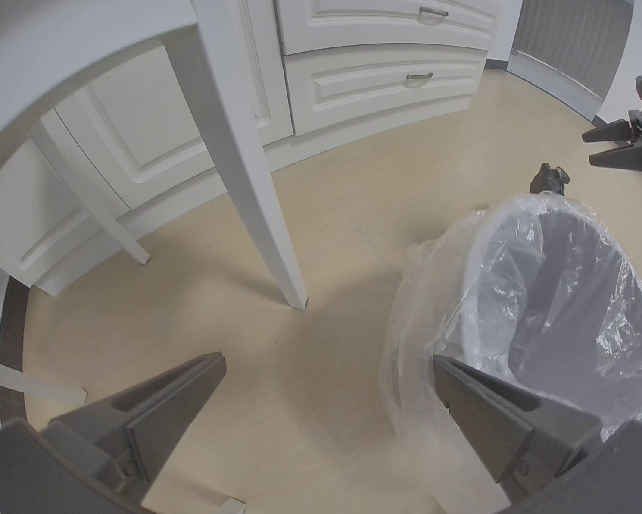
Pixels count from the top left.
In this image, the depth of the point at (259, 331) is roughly 34 cm.
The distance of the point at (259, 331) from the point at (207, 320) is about 10 cm.
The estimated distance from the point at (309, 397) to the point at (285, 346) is 8 cm.
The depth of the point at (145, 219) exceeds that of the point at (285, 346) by 11 cm.
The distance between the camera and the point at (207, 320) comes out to 35 cm.
